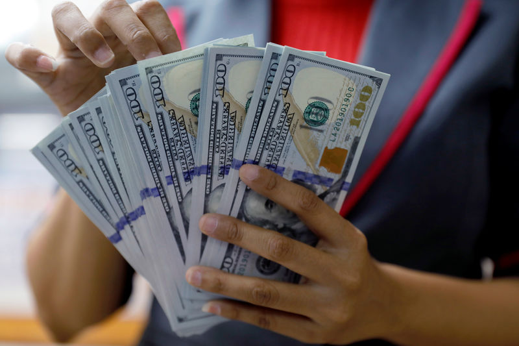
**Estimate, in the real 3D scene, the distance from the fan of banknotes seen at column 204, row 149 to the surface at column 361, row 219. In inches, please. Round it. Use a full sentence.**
The distance of the fan of banknotes seen at column 204, row 149 from the surface at column 361, row 219 is about 6 in.

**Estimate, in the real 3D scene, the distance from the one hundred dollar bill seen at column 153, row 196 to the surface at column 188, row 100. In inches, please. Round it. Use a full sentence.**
The distance of the one hundred dollar bill seen at column 153, row 196 from the surface at column 188, row 100 is about 2 in.

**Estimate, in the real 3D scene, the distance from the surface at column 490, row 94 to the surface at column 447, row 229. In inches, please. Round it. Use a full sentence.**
The distance of the surface at column 490, row 94 from the surface at column 447, row 229 is about 4 in.

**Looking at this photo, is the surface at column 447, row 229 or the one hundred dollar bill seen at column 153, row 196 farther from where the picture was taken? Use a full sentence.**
Between the surface at column 447, row 229 and the one hundred dollar bill seen at column 153, row 196, the greater distance from the camera belongs to the surface at column 447, row 229.

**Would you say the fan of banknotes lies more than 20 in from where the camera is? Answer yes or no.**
no

